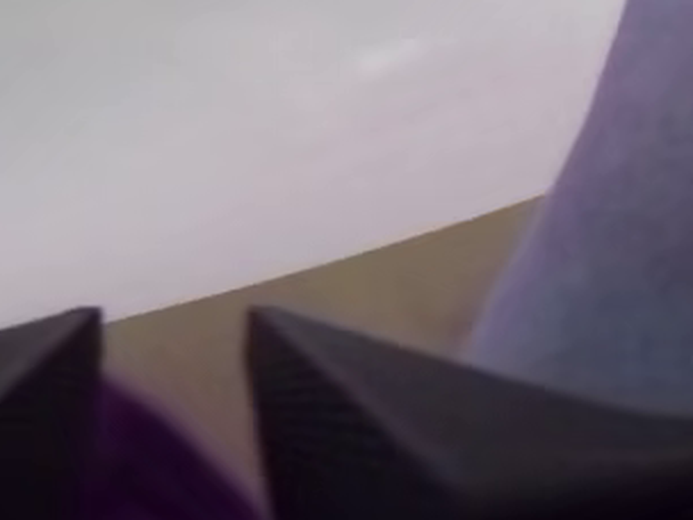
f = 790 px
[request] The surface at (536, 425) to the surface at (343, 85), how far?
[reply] Approx. 29.2 cm
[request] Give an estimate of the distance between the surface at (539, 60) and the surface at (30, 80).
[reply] Approx. 22.6 cm
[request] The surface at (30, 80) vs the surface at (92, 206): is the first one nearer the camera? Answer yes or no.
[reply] Yes
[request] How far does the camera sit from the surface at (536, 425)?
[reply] Approx. 5.9 cm
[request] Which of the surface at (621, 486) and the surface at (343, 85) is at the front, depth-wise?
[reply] The surface at (621, 486)
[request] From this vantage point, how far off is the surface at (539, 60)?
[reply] Approx. 34.8 cm
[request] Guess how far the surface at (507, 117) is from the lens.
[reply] Approx. 37.2 cm
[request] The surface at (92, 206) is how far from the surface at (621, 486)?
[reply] Approx. 35.9 cm
